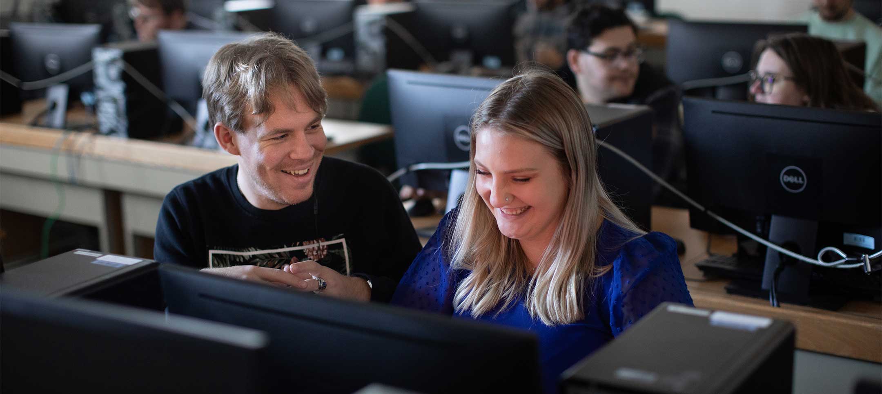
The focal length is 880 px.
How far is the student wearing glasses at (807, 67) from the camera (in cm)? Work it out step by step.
Opposite edges: (749, 94), (878, 105)
Real span: about 33.5 cm
Apparent span = sqrt((878 - 749)^2 + (105 - 94)^2) = 129 px
Depth = focal length * real span / apparent span = 880 * 33.5 / 129 = 228.5 cm
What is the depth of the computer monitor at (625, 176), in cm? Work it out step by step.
Opposite edges: (637, 105), (642, 229)
Real span: about 26.7 cm
Apparent span = sqrt((642 - 637)^2 + (229 - 105)^2) = 124 px
Depth = focal length * real span / apparent span = 880 * 26.7 / 124 = 189.5 cm
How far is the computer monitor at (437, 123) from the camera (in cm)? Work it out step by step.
Opposite edges: (444, 74), (444, 189)
Real span: about 28.1 cm
Apparent span = 189 - 74 = 115 px
Depth = focal length * real span / apparent span = 880 * 28.1 / 115 = 215.0 cm
